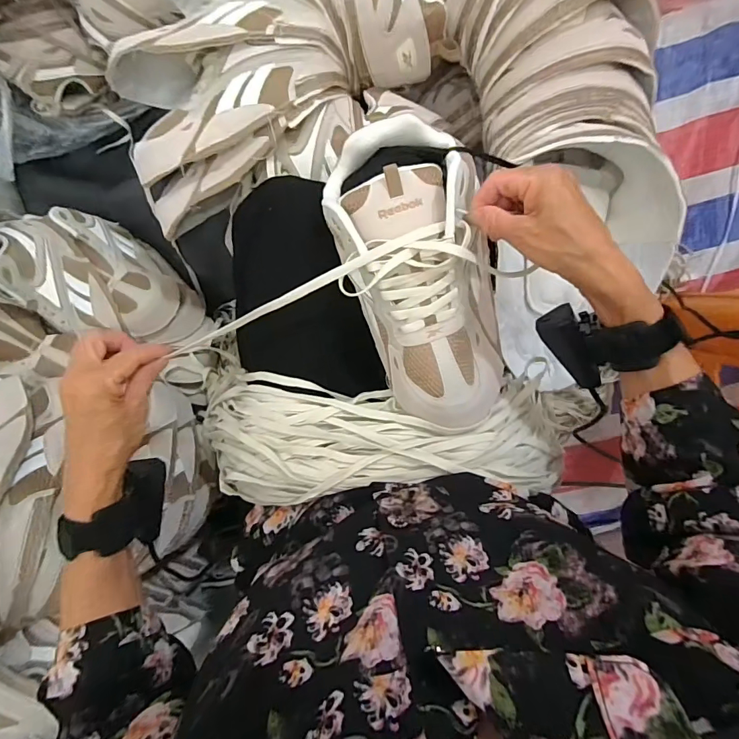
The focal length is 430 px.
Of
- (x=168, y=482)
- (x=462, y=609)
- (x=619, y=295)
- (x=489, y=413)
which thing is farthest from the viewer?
(x=168, y=482)

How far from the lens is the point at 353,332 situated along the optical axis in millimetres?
491

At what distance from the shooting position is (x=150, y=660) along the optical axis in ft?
1.091

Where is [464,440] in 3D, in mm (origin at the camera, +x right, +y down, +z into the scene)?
(84, 63, 384)

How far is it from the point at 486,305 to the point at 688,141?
521 mm

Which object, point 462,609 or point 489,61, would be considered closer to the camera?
point 462,609

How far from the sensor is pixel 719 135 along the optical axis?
0.653 meters

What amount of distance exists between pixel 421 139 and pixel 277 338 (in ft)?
0.824

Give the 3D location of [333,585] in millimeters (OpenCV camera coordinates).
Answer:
(-22, 133, 267)

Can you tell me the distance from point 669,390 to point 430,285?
0.630 feet

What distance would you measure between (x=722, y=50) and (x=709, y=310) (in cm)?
41.3

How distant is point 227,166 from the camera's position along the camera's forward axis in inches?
17.67

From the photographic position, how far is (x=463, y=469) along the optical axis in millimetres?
369

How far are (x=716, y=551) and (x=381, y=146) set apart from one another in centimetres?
38.1

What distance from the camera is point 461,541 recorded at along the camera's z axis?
28.2cm

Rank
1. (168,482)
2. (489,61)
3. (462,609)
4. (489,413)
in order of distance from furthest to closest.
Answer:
(168,482) > (489,61) > (489,413) > (462,609)

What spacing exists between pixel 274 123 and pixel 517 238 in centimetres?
27.7

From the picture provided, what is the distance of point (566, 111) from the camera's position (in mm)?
407

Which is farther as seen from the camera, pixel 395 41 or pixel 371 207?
pixel 395 41

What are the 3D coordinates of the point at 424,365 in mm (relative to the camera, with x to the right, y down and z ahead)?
(48, -4, 379)

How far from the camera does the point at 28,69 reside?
0.587 m

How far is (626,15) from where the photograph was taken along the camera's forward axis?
0.431 m

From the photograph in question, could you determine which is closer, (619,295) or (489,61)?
(619,295)
